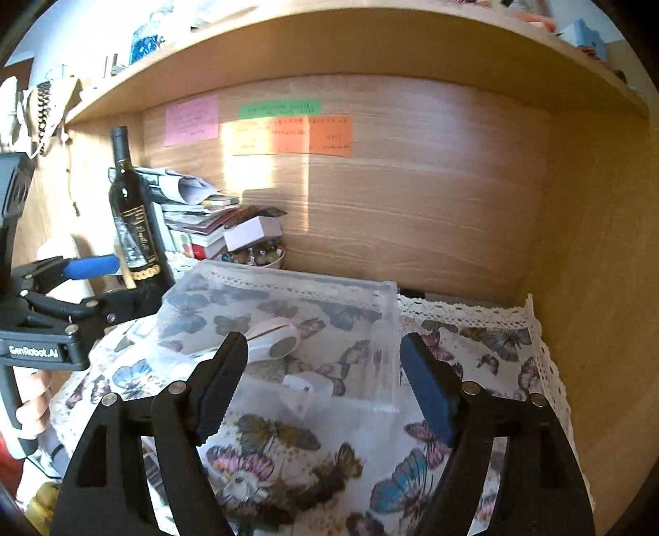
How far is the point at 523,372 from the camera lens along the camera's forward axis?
23.4 centimetres

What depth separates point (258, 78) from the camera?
29.0 centimetres

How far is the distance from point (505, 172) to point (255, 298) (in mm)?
419

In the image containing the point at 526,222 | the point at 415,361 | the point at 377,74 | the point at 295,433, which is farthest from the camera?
the point at 526,222

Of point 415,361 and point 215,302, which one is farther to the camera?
point 215,302

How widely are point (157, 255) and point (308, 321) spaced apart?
0.854ft

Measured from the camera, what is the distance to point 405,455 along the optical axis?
0.574 ft

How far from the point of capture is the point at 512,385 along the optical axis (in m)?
0.222

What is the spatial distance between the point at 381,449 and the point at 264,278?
0.929 feet

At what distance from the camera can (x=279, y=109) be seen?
1.083 ft

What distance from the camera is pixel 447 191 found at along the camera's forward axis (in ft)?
1.071

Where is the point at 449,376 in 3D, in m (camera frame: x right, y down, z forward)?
(0.045, 0.036, 0.077)

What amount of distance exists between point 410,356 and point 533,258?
355mm

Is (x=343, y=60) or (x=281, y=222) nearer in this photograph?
(x=343, y=60)

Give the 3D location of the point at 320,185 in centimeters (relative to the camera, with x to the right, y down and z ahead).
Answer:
(-0.5, -13.7, 38.2)

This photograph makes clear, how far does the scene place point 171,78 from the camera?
0.204 m

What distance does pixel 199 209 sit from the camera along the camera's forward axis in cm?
34.5

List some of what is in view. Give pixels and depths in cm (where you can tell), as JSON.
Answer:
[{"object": "clear plastic box", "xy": [289, 284]}, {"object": "wooden shelf", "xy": [371, 46]}, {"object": "small white adapter", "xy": [306, 386], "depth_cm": 20.3}, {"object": "dark wine bottle", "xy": [134, 214], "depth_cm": 28.5}, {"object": "small white carton", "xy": [251, 233], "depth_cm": 37.2}]
